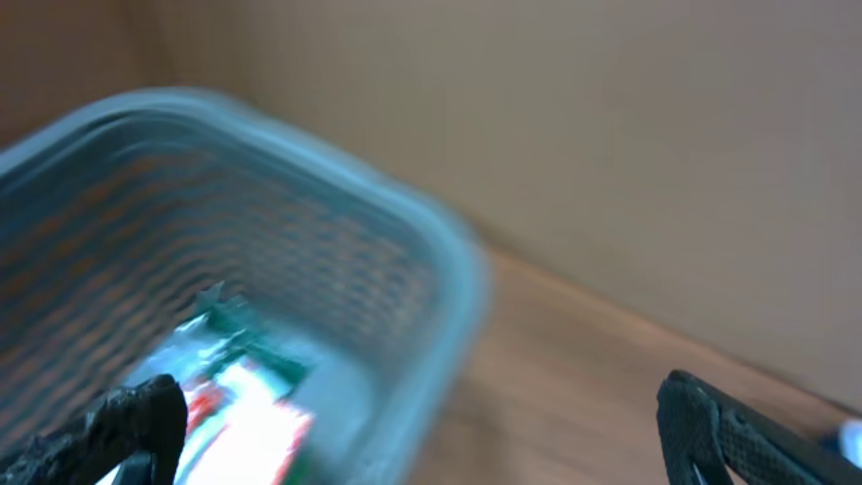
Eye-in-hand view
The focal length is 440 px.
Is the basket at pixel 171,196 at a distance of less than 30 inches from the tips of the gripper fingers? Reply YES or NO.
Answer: YES
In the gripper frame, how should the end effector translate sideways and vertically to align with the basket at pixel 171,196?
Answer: left 8.8 inches, then down 2.2 inches
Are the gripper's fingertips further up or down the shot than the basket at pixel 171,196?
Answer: down
